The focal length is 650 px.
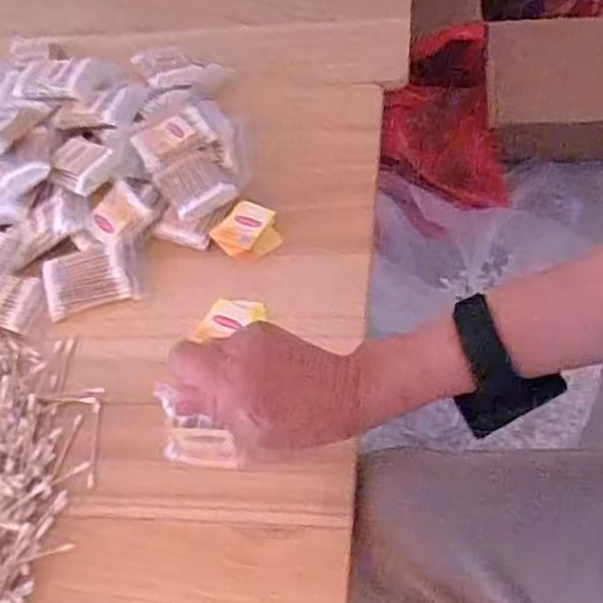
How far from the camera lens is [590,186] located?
1298 millimetres

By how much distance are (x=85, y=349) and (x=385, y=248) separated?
1.825ft

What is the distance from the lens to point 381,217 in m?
1.012

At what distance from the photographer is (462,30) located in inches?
40.74

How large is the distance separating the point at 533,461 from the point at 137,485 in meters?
0.301

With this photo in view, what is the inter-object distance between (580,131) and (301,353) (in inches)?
38.70

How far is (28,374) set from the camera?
57.4cm

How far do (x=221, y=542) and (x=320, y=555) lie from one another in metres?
0.073

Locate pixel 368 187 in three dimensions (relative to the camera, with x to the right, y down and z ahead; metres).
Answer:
(0.066, -0.110, 0.630)

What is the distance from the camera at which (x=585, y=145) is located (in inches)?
47.51

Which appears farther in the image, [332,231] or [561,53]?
[561,53]

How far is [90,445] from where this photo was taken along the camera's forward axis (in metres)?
0.532

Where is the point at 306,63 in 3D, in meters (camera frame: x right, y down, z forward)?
(0.008, -0.271, 0.759)

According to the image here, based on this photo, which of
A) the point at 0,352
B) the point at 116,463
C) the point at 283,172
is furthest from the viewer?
the point at 283,172

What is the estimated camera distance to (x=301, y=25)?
80.9 centimetres

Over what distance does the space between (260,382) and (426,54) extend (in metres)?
0.860

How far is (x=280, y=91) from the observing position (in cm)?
73.9

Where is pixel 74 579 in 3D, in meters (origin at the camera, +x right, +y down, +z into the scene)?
(-0.160, 0.199, 0.479)

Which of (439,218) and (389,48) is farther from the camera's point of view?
(439,218)

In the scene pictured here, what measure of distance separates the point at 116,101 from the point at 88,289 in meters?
0.213

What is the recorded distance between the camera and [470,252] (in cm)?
105.0

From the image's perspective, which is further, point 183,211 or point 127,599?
point 183,211

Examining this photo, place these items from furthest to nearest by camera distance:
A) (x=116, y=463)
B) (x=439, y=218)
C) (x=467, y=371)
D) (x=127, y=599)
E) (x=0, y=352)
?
(x=439, y=218), (x=0, y=352), (x=116, y=463), (x=127, y=599), (x=467, y=371)
